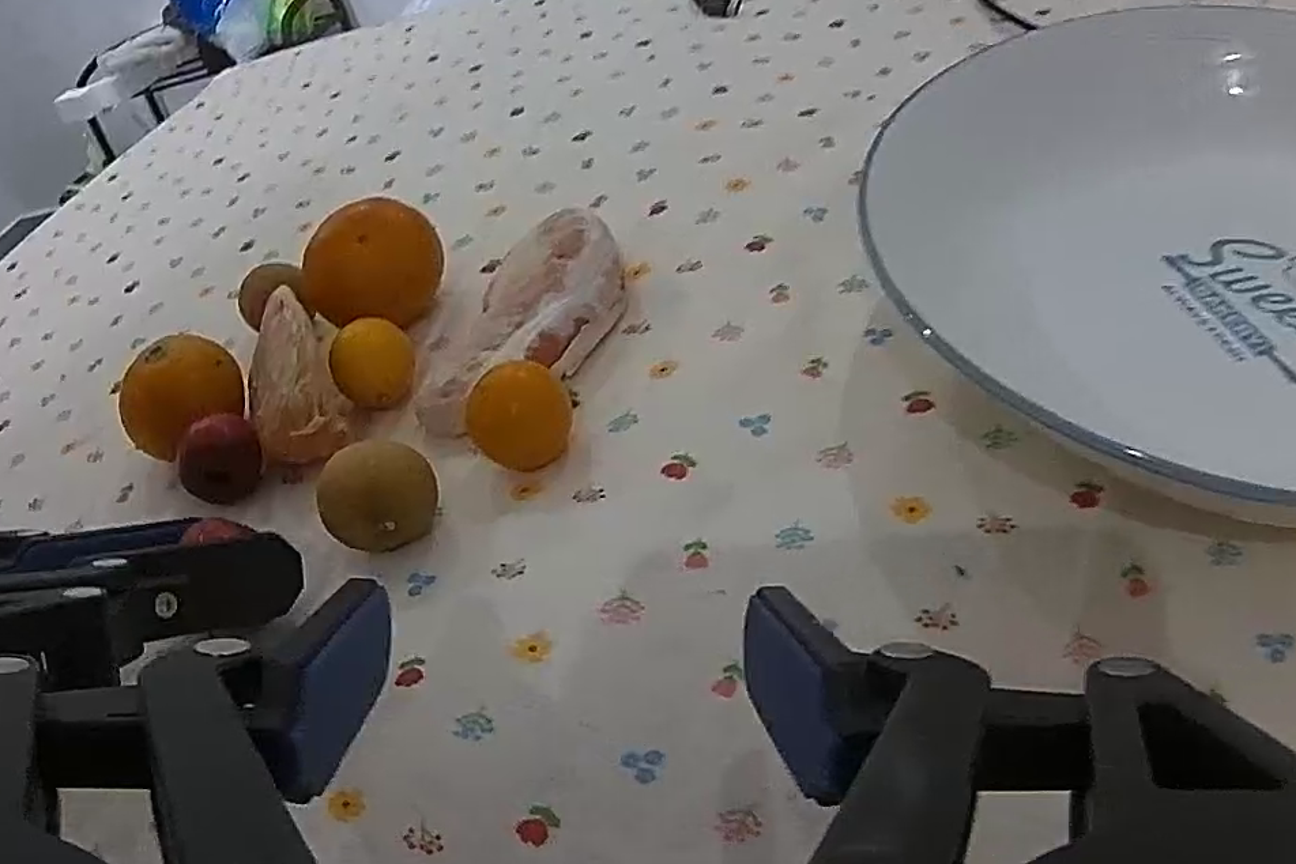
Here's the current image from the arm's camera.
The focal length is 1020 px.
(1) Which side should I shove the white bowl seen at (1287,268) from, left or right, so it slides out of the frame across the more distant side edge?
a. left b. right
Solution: b
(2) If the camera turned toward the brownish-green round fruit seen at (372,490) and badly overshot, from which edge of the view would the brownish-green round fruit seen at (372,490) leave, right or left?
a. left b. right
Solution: b
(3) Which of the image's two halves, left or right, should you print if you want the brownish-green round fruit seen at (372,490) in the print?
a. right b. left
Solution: b
